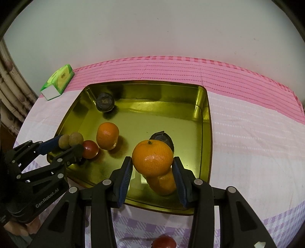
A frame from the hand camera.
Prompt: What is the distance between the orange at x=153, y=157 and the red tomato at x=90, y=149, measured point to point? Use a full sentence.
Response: The estimated distance from the red tomato at x=90, y=149 to the orange at x=153, y=157 is 11.2 centimeters.

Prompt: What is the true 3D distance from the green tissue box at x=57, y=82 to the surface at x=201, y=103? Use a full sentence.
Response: As the crow flies, the green tissue box at x=57, y=82 to the surface at x=201, y=103 is 44.1 centimeters.

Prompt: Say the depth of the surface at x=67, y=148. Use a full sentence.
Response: The z-distance from the camera to the surface at x=67, y=148 is 14.6 centimeters.

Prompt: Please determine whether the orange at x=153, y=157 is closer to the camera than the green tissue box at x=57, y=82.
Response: yes

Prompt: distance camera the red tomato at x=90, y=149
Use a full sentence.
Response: The distance between the camera and the red tomato at x=90, y=149 comes out to 16.0 centimeters.

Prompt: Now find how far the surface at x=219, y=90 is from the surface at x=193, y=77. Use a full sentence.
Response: A straight line from the surface at x=193, y=77 to the surface at x=219, y=90 would be 7.0 centimeters long.

